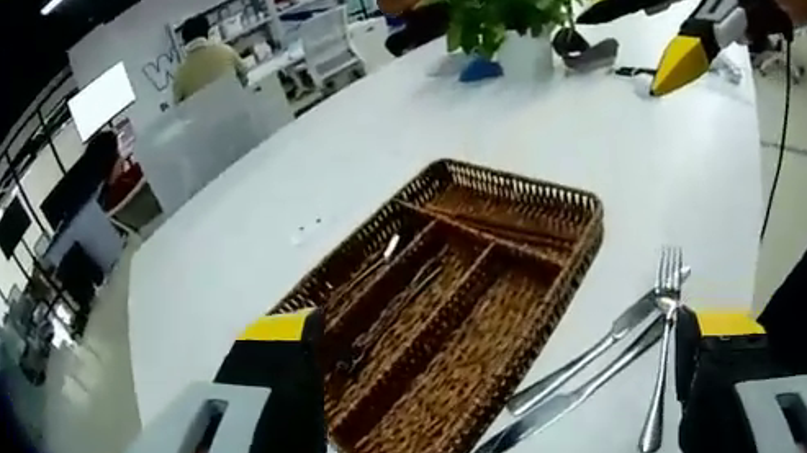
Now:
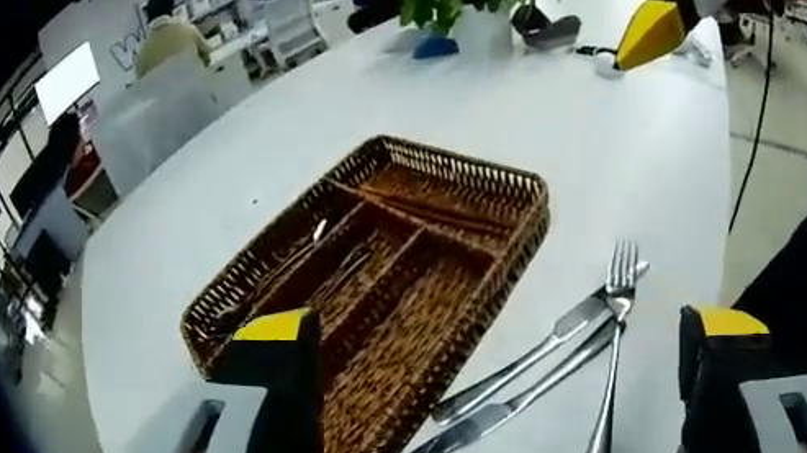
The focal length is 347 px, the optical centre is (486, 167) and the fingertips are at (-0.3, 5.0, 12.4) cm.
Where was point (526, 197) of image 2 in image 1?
[582, 212]
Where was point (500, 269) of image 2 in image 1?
[566, 276]
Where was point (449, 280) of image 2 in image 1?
[517, 288]
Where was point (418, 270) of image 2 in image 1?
[489, 280]
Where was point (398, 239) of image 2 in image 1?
[468, 253]
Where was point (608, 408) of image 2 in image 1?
[659, 393]
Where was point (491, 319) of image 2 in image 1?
[557, 321]
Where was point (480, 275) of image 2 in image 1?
[548, 282]
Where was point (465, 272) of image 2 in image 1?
[531, 280]
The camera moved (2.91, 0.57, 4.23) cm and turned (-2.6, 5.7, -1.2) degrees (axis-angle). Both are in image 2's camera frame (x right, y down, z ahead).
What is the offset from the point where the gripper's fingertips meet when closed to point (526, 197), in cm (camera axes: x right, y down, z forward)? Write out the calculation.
Same point in image 1: (582, 212)
Lens distortion: too large to triangulate
Depth by eye ≈ 35.0 cm
Right of the camera = (x - centre x) · depth / focal length = (526 - 486) · 35.0 / 347 = 4.0 cm
Down from the camera = (y - centre y) · depth / focal length = (197 - 167) · 35.0 / 347 = 3.0 cm
From the fingertips = (right, down, depth) - fingertips = (4.0, 3.0, 35.0) - (-0.3, 5.0, 12.4) = (4.3, -2.0, 22.6) cm
Between the fingers? no
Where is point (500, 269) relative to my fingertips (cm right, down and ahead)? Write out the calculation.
Same point in image 1: (566, 276)
Lens distortion: too large to triangulate
Depth by eye ≈ 26.1 cm
Right of the camera ≈ 1.1 cm
Down from the camera ≈ 7.9 cm
From the fingertips = (right, down, depth) - fingertips = (1.1, 7.9, 26.1) - (-0.3, 5.0, 12.4) = (1.4, 2.9, 13.7) cm
Between the fingers? no
